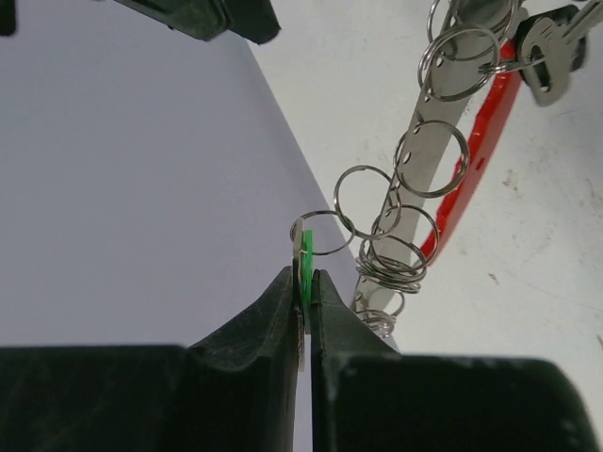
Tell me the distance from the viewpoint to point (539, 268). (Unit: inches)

11.3 in

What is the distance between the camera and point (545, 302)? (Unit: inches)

11.5 in

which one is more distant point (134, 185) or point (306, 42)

Point (134, 185)

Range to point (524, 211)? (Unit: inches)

11.0 in

